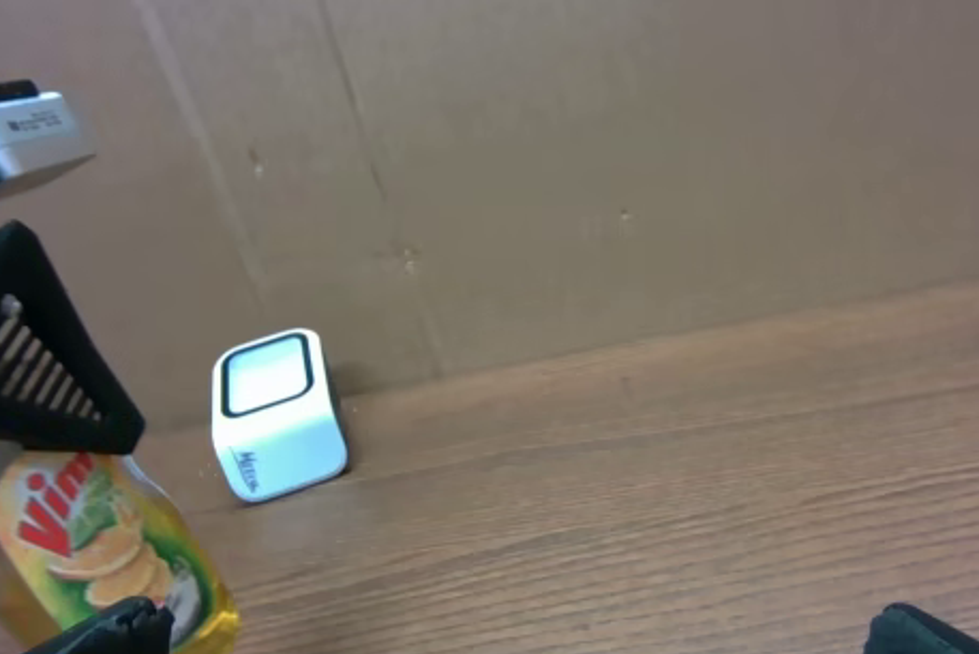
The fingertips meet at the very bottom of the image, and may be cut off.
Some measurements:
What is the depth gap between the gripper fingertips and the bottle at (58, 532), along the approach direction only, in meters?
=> about 0.106 metres
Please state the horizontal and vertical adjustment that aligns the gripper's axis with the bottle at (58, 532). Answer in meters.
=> 0.152 metres left, 0.063 metres down
